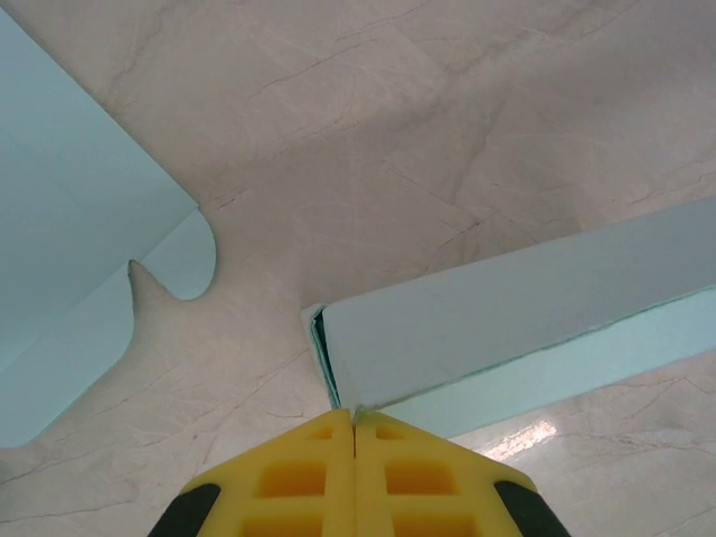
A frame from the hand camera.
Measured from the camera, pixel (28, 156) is 201 millimetres away.
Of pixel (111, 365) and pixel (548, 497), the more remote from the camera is pixel (548, 497).
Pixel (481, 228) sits 228 millimetres from the camera.
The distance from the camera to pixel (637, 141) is 244 millimetres.
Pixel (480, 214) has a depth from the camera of 228 millimetres.
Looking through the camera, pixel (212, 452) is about 202 millimetres away.
